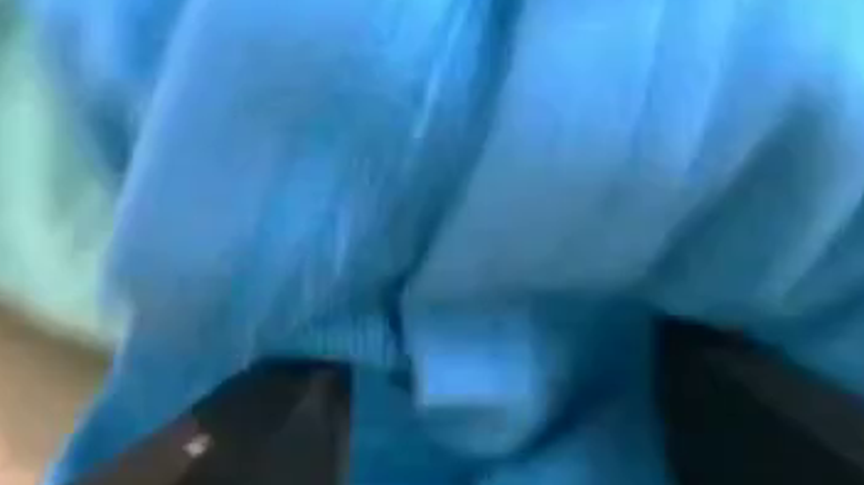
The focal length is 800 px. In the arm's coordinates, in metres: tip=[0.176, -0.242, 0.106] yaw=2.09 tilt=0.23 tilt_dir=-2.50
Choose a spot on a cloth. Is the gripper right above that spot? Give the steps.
Cloth: at (478, 368)
Going straight down, the gripper lands at: (521, 347)
Gap right in the picture ≈ -0.007 m
Gap up in the picture ≈ 0.004 m
Picture right, in the arm's axes = (cos(yaw), sin(yaw)) = (cos(2.09), sin(2.09)) = (-0.496, 0.868)
Picture up, in the arm's axes = (-sin(yaw), cos(yaw)) = (-0.868, -0.496)
Move = gap right × picture right + gap up × picture up = -0.007 × (-0.496, 0.868) + 0.004 × (-0.868, -0.496) = (0.000, -0.008) m
Target = tip + move = (0.176, -0.242) + (0.000, -0.008) = (0.176, -0.250) m
Distance to move = √(0.000² + (-0.008)²) = 0.008 m
Lined up (within 0.02 m)? 0.008 < 0.02, so yes
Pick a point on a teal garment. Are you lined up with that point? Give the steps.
Teal garment: at (626, 87)
Going straight down, the gripper lands at: (521, 347)
Gap right in the picture ≈ 0.007 m
Gap up in the picture ≈ 0.034 m
Picture right, in the arm's axes = (cos(yaw), sin(yaw)) = (cos(2.09), sin(2.09)) = (-0.496, 0.868)
Picture up, in the arm's axes = (-sin(yaw), cos(yaw)) = (-0.868, -0.496)
Move = gap right × picture right + gap up × picture up = 0.007 × (-0.496, 0.868) + 0.034 × (-0.868, -0.496) = (-0.033, -0.011) m
Target = tip + move = (0.176, -0.242) + (-0.033, -0.011) = (0.143, -0.253) m
Distance to move = √((-0.033)² + (-0.011)²) = 0.035 m
Lined up (within 0.02 m)? 0.035 ≥ 0.02, so no
